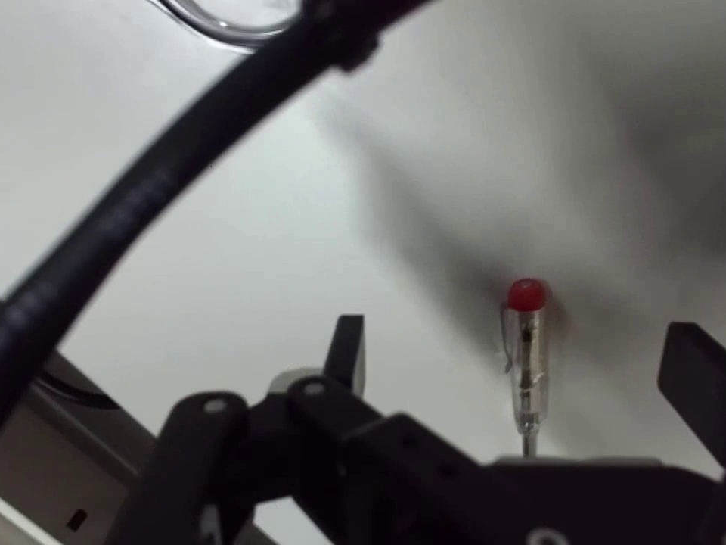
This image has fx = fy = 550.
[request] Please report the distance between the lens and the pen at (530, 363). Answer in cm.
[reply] 24.2 centimetres
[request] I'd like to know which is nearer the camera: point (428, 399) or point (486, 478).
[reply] Point (486, 478)
